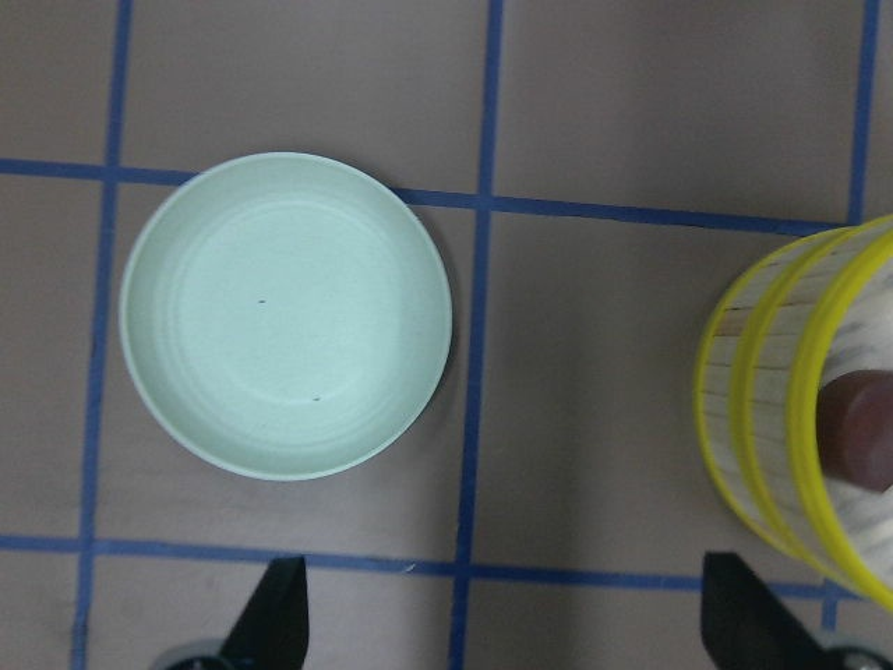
What is the distance that the fingertips are from the plate @ x=286, y=314? Tell me briefly.

Looks like 28.9 cm.

